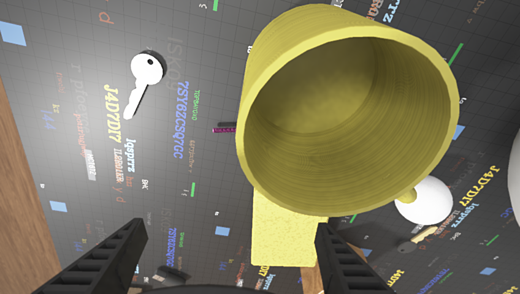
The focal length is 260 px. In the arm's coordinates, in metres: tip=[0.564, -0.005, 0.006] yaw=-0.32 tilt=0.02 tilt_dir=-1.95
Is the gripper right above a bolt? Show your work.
Bolt: at (224, 130)
Where the gripper would land: (242, 133)
Error right in the image: about -0.013 m
Error up in the image: about 0.006 m
Image right, in the arm's axes = (cos(yaw), sin(yaw)) = (cos(-0.32), sin(-0.32)) = (0.949, -0.315)
Image up, in the arm's axes = (-sin(yaw), cos(yaw)) = (0.315, 0.949)
Move = error right * image right + error up * image up = -0.013 * (0.949, -0.315) + 0.006 * (0.315, 0.949) = (-0.010, 0.010) m
Target = tip + move = (0.564, -0.005) + (-0.010, 0.010) = (0.554, 0.005) m
Distance to move = sqrt((-0.010)^2 + 0.010^2) = 0.014 m
Lined up (within 0.02 m)? 0.014 < 0.02, so yes
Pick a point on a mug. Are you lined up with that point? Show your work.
Mug: at (342, 113)
Where the gripper would land: (242, 133)
Error right in the image: about 0.072 m
Error up in the image: about 0.023 m
Image right, in the arm's axes = (cos(yaw), sin(yaw)) = (cos(-0.32), sin(-0.32)) = (0.949, -0.315)
Image up, in the arm's axes = (-sin(yaw), cos(yaw)) = (0.315, 0.949)
Move = error right * image right + error up * image up = 0.072 * (0.949, -0.315) + 0.023 * (0.315, 0.949) = (0.076, -0.001) m
Target = tip + move = (0.564, -0.005) + (0.076, -0.001) = (0.640, -0.006) m
Distance to move = sqrt(0.076^2 + (-0.001)^2) = 0.076 m
Lined up (within 0.02 m)? 0.076 >= 0.02, so no
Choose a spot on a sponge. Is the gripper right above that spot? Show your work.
Sponge: at (282, 235)
Where the gripper would land: (242, 133)
Error right in the image: about 0.035 m
Error up in the image: about -0.078 m
Image right, in the arm's axes = (cos(yaw), sin(yaw)) = (cos(-0.32), sin(-0.32)) = (0.949, -0.315)
Image up, in the arm's axes = (-sin(yaw), cos(yaw)) = (0.315, 0.949)
Move = error right * image right + error up * image up = 0.035 * (0.949, -0.315) + (-0.078) * (0.315, 0.949) = (0.009, -0.085) m
Target = tip + move = (0.564, -0.005) + (0.009, -0.085) = (0.573, -0.090) m
Distance to move = sqrt(0.009^2 + (-0.085)^2) = 0.085 m
Lined up (within 0.02 m)? 0.085 >= 0.02, so no
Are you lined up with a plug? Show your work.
Plug: at (168, 278)
Where the gripper would land: (242, 133)
Error right in the image: about -0.081 m
Error up in the image: about -0.184 m
Image right, in the arm's axes = (cos(yaw), sin(yaw)) = (cos(-0.32), sin(-0.32)) = (0.949, -0.315)
Image up, in the arm's axes = (-sin(yaw), cos(yaw)) = (0.315, 0.949)
Move = error right * image right + error up * image up = -0.081 * (0.949, -0.315) + (-0.184) * (0.315, 0.949) = (-0.135, -0.149) m
Target = tip + move = (0.564, -0.005) + (-0.135, -0.149) = (0.429, -0.154) m
Distance to move = sqrt((-0.135)^2 + (-0.149)^2) = 0.201 m
Lined up (within 0.02 m)? 0.201 >= 0.02, so no
